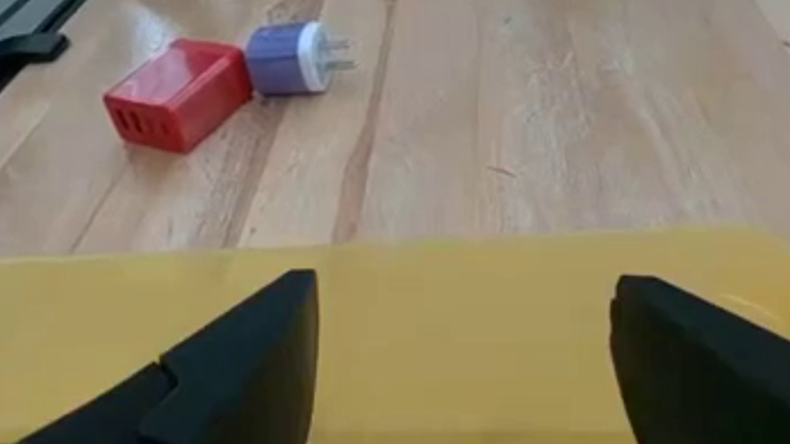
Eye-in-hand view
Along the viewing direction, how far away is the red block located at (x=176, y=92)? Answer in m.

0.334

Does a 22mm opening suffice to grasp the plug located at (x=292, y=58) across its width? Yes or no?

No.

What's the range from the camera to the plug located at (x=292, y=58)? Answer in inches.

13.7

